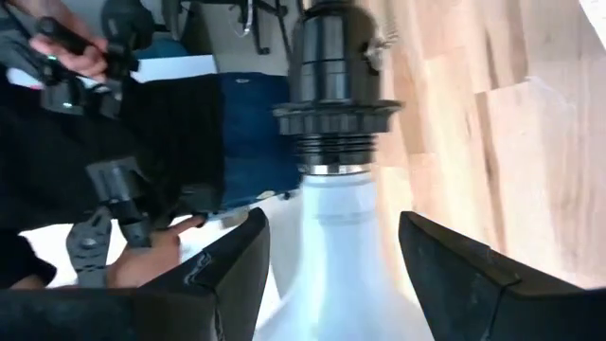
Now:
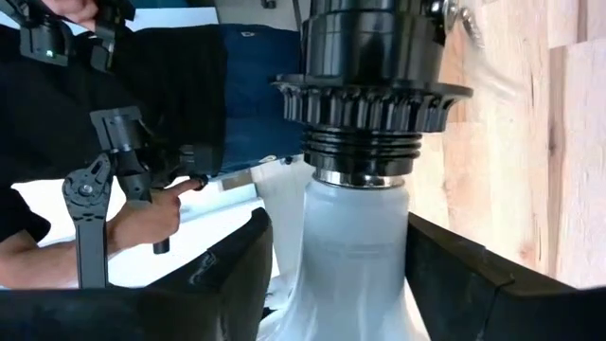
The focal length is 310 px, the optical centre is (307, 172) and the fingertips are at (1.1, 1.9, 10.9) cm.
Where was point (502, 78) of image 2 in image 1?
[446, 118]
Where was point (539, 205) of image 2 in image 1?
[487, 220]
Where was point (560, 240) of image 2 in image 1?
[508, 250]
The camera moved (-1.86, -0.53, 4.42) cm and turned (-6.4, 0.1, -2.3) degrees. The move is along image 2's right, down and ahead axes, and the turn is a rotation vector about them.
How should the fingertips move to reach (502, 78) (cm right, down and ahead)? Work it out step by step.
Same point in image 1: (446, 118)
Lens distortion: small
With the camera's turn undone = (446, 118) rotated by (6.4, -0.1, 2.3) degrees = (452, 87)
Disparity in x = 452 - 502 = -50 px
Pixels from centre = 452 - 307 = 145 px
Depth = (focal length * move right - pixels from centre * move ahead) / disparity = (310 * (-1.86) - 145 * 4.42) / (-50) = (-576.6 - 640.9) / (-50) = -1217.5 / (-50) = 24.4 cm
Right of the camera ~ 15.5 cm
Down from the camera ~ -7.5 cm
From the fingertips = (right, down, depth) - fingertips = (15.5, -7.5, 24.4) - (1.1, 1.9, 10.9) = (14.4, -9.4, 13.5) cm
Between the fingers? no
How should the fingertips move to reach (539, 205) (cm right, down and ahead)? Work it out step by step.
Same point in image 1: (487, 220)
Lens distortion: small
With the camera's turn undone = (487, 220) rotated by (6.4, -0.1, 2.3) degrees = (483, 192)
Disparity in x = 483 - 539 = -56 px
Pixels from centre = 483 - 307 = 176 px
Depth = (focal length * move right - pixels from centre * move ahead) / disparity = (310 * (-1.86) - 176 * 4.42) / (-56) = (-576.6 - 777.92) / (-56) = -1354.52 / (-56) = 24.2 cm
Right of the camera ~ 18.3 cm
Down from the camera ~ 2.6 cm
From the fingertips = (right, down, depth) - fingertips = (18.3, 2.6, 24.2) - (1.1, 1.9, 10.9) = (17.2, 0.7, 13.3) cm
Between the fingers? no
